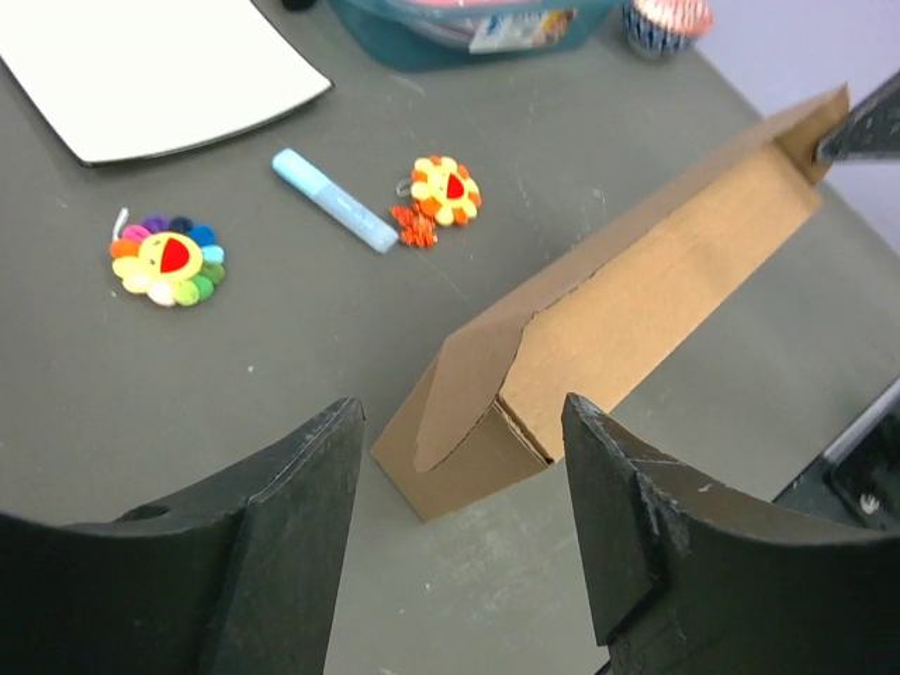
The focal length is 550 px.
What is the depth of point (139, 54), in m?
0.455
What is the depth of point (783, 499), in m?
0.442
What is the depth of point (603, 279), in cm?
24.5
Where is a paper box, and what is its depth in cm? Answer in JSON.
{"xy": [588, 326], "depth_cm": 23.3}
